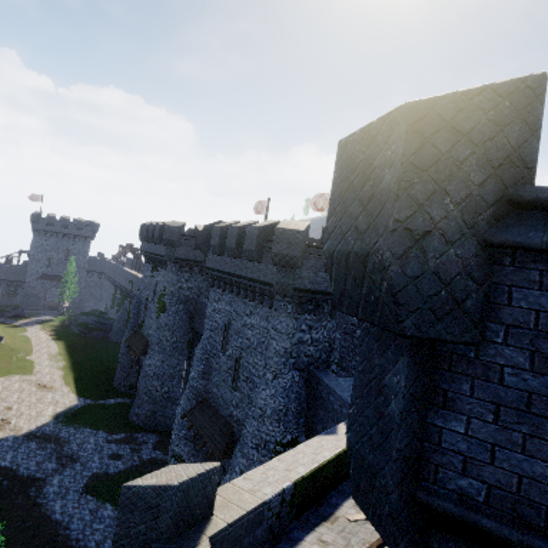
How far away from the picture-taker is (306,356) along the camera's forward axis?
2318 centimetres

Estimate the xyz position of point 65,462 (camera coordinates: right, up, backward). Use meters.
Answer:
(-13.96, -12.46, -30.67)

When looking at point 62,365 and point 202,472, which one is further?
point 62,365

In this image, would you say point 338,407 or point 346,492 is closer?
point 346,492

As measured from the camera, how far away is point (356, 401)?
4.64 metres

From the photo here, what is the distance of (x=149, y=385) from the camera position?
1535 inches

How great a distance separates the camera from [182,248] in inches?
1552

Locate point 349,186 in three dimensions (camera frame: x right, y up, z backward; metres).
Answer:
(0.70, 0.83, -4.34)

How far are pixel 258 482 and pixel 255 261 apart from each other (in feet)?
45.1

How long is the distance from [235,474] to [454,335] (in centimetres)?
2114

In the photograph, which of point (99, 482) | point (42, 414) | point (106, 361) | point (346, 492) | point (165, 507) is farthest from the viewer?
point (106, 361)

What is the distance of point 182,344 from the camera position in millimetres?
40261

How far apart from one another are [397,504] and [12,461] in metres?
32.2

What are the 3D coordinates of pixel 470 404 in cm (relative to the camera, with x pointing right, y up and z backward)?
(151, -100, -385)

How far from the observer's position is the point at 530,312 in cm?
366

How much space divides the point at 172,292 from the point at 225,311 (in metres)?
13.4

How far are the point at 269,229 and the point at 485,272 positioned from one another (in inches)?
787

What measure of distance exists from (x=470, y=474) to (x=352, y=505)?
1011cm

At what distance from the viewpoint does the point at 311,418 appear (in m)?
22.5

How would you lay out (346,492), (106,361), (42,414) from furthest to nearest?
(106,361) > (42,414) > (346,492)

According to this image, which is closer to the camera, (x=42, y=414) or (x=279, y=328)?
(x=279, y=328)

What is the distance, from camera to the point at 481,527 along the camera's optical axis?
373cm

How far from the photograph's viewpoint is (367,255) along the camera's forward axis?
3858 millimetres
